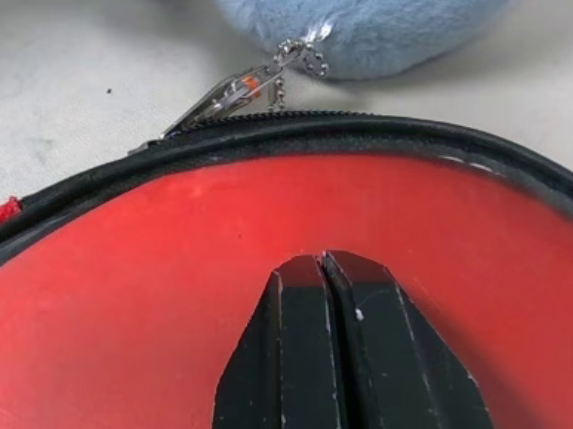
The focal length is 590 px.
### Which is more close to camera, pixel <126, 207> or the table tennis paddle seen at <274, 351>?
table tennis paddle seen at <274, 351>

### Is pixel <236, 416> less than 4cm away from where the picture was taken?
no

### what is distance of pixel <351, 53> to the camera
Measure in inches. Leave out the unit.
5.5

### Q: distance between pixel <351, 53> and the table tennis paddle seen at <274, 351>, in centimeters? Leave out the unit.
9.0

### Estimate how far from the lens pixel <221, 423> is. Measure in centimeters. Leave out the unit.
6.4

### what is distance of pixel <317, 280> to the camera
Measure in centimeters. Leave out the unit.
8.5

